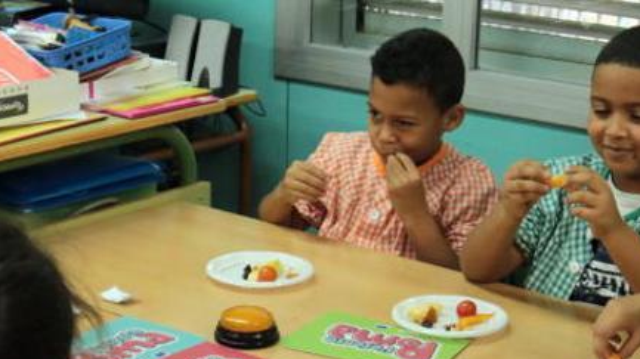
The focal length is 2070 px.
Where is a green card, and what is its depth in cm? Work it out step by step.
Pixel: (373, 344)
Opposite edges: (286, 337), (454, 356)
Size in pixels = sqrt((454 - 286)**2 + (356 - 337)**2) = 169 px
True size ~ 21.9 cm
Distance from the camera = focal length * true size / size in pixels = 2070 * 21.9 / 169 = 268.2 cm
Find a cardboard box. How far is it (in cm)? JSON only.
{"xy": [0, 105], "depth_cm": 311.3}
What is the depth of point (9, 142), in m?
3.079
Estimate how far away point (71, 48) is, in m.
3.284
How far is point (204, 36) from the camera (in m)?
4.014
